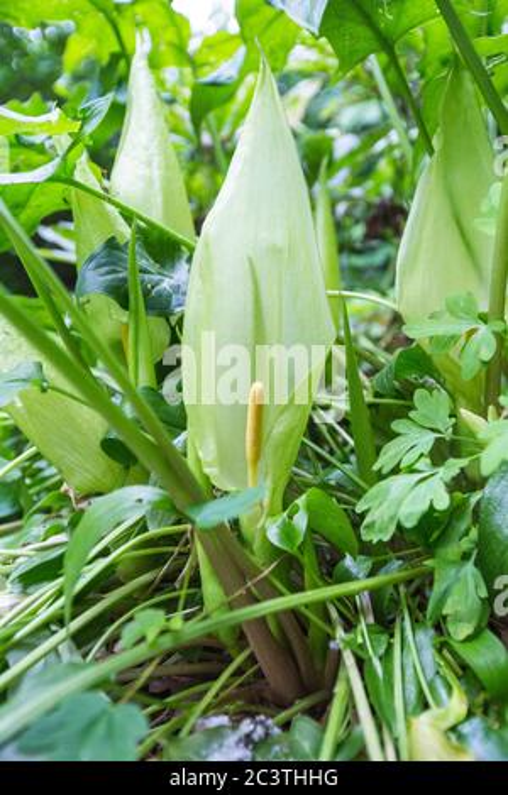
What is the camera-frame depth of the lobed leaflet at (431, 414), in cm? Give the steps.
Edges: (440, 389), (440, 434)
Physical size parallel to the image plane ≈ 2.2 cm
Size in pixels = 434 − 389 = 45 px
Focal length ≈ 830 px
Depth = focal length × physical size / size in pixels = 830 × 2.2 / 45 = 40.6 cm
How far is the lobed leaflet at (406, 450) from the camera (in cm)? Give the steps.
Edges: (409, 419), (382, 475)
Physical size parallel to the image plane ≈ 3.0 cm
Size in pixels = √((409 − 382)² + (475 − 419)²) = 62 px
Depth = focal length × physical size / size in pixels = 830 × 3.0 / 62 = 40.2 cm
